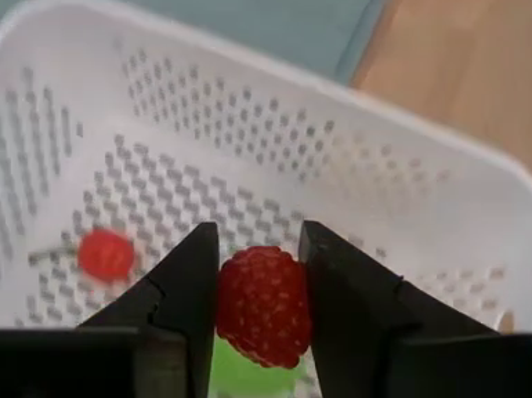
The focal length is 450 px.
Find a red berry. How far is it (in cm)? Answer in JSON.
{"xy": [107, 254], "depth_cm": 19.4}
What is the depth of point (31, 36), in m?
0.164
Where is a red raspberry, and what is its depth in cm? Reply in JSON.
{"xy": [263, 317], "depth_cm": 8.9}
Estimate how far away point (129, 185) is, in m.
0.224
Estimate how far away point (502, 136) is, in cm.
23.4
